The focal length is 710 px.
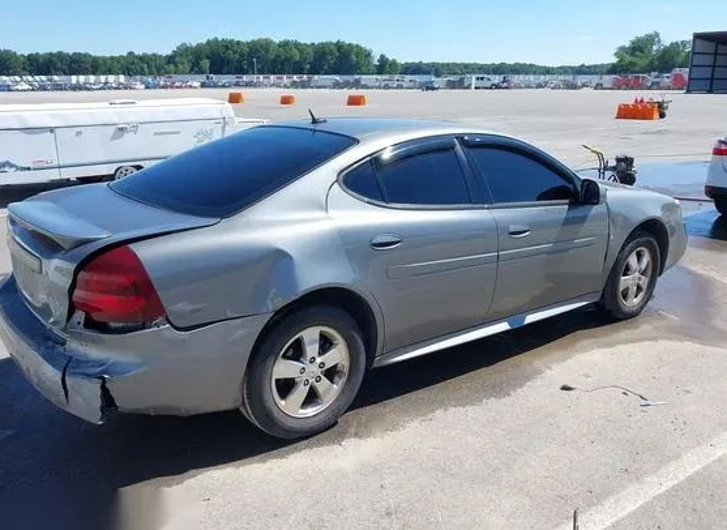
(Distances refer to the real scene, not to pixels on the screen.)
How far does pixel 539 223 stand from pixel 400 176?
110cm

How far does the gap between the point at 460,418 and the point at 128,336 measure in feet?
6.13

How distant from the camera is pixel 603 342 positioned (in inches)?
201

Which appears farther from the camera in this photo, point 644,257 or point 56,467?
point 644,257

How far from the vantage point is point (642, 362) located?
4.77 m

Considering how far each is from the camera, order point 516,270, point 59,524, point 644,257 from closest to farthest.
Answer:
1. point 59,524
2. point 516,270
3. point 644,257

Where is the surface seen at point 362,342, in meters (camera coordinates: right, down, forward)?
(-0.01, 0.41, 3.77)

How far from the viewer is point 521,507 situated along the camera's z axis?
313cm

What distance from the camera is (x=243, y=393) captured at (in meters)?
3.40

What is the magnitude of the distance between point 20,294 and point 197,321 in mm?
1258

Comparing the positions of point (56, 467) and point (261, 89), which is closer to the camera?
point (56, 467)

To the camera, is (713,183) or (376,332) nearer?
(376,332)

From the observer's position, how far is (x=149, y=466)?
3398mm

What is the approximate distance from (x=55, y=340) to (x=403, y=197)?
6.38 ft

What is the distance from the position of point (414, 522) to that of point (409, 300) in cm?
126

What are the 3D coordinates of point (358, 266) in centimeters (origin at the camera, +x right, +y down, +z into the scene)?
(-3, 1, 364)

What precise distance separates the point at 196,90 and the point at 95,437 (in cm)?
6888

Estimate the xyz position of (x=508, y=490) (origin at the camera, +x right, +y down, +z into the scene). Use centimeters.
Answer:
(66, 102, 325)

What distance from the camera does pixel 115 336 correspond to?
3045mm

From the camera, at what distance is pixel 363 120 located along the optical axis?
4600 millimetres

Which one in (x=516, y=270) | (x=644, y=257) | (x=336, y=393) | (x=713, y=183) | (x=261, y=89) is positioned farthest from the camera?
(x=261, y=89)

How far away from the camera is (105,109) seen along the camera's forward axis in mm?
10908

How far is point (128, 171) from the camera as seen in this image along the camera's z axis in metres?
11.2
